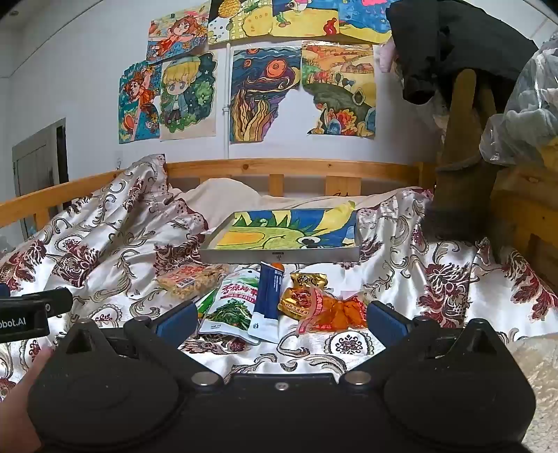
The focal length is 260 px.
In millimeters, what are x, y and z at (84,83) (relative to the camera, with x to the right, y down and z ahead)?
(-1047, -835, 886)

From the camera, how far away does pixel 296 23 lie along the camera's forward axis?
70.7cm

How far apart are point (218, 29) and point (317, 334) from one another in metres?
1.067

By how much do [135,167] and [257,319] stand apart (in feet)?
2.267

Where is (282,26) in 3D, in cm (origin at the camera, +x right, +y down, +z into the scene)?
(0.1, -78.5, 71.7)

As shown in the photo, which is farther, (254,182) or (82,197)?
(254,182)

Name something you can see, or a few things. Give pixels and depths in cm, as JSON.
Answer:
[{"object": "blue-white stick pack", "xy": [268, 303], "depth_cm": 38.5}, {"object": "shallow metal tray", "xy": [282, 257], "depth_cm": 53.5}, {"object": "wooden bed rail", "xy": [279, 167], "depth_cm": 85.2}, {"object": "gold packet", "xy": [303, 294], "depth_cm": 40.9}, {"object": "orange packet", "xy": [344, 313], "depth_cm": 35.4}, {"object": "white-green vegetable pouch", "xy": [233, 301], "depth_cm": 37.3}]

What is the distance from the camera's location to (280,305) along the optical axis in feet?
1.271

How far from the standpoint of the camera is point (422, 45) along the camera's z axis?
1.265ft

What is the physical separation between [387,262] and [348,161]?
441 millimetres

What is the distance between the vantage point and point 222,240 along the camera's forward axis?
674 mm

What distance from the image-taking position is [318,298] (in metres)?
0.393

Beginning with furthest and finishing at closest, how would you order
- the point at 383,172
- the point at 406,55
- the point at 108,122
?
the point at 108,122
the point at 383,172
the point at 406,55

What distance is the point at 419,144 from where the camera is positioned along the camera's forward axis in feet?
2.627

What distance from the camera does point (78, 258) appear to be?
413mm

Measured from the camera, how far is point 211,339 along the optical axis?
33.6 cm

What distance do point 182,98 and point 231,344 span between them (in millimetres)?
949

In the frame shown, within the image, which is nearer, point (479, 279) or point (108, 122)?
point (479, 279)
